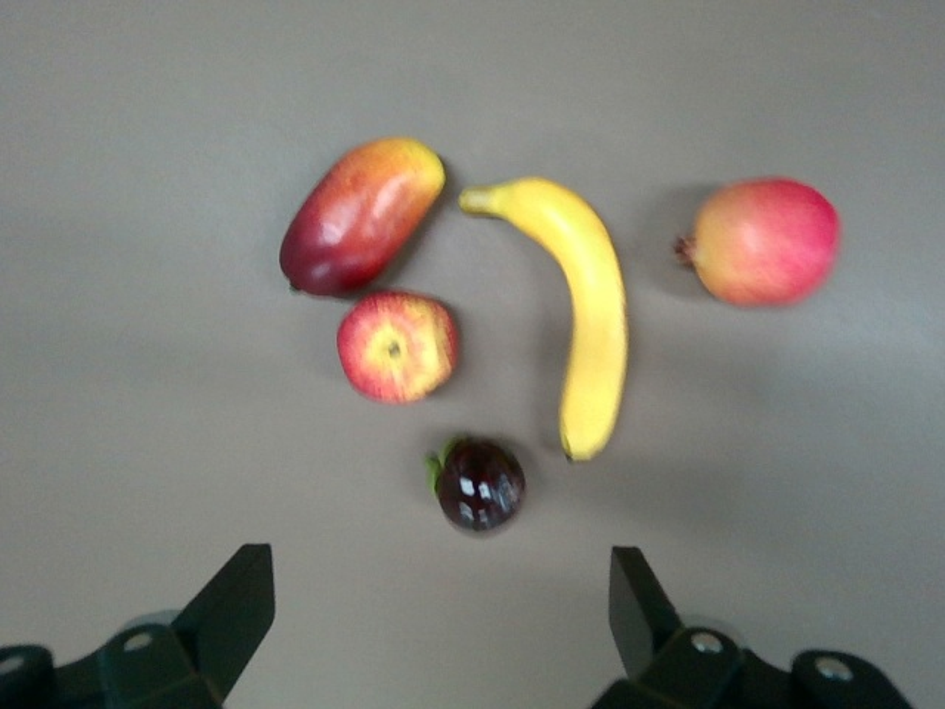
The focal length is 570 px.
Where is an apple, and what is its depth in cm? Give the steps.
Pixel: (399, 343)
Edges: (337, 346), (456, 346)
Apparent span = 456 - 337 = 119 px
Physical span ≈ 7.2 cm
Depth = focal length × physical span / apparent span = 570 × 7.2 / 119 = 34.5 cm
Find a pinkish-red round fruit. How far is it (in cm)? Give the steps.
Pixel: (762, 244)
Edges: (758, 179), (758, 305)
Apparent span = 305 - 179 = 126 px
Physical span ≈ 7.0 cm
Depth = focal length × physical span / apparent span = 570 × 7.0 / 126 = 31.7 cm
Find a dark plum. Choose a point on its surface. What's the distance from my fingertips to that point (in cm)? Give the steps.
Where the fingertips would meet: at (441, 577), depth ≈ 16.4 cm
Dark plum: at (477, 479), depth ≈ 36.1 cm
Ahead = object depth - fingertip depth = 36.1 - 16.4 = 19.7 cm
Right of the fingertips ≈ 1.1 cm
Down from the fingertips ≈ 1.2 cm
Straight-line distance = √(ahead² + right² + down²) = √(19.7² + 1.1² + 1.2²) = 19.8 cm
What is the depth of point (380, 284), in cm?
40.1
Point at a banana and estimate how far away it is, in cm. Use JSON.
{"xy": [552, 214], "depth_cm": 35.0}
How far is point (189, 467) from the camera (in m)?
0.429
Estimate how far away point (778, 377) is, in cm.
38.3
